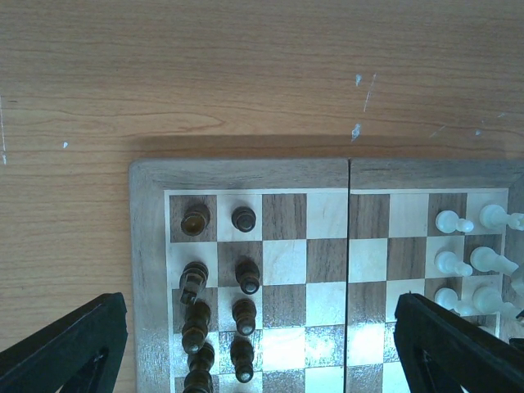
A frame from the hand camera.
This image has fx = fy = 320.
1. How far off are the gripper fingertips from the cream-white pawn at pixel column 448, row 221? I need it in inches.
Roughly 7.2 inches.
